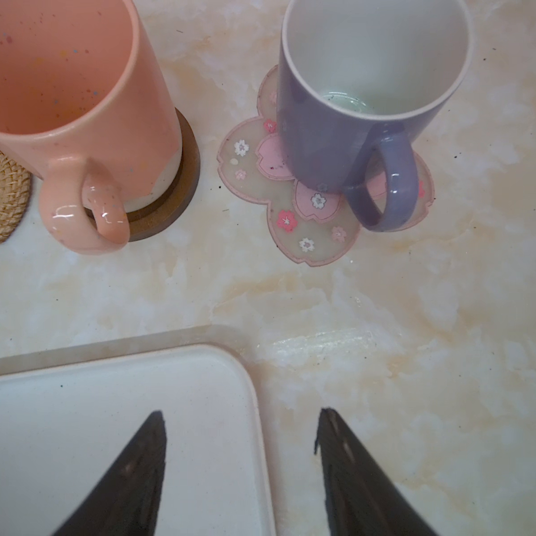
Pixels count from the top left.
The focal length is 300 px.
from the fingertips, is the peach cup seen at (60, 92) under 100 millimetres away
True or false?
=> False.
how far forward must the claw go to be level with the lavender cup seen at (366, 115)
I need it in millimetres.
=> 80 millimetres.
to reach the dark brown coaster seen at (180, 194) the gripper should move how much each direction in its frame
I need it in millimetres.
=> 43 millimetres left / 31 millimetres up / 147 millimetres forward.
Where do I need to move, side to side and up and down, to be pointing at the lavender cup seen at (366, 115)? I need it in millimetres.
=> 54 millimetres right / 82 millimetres up.
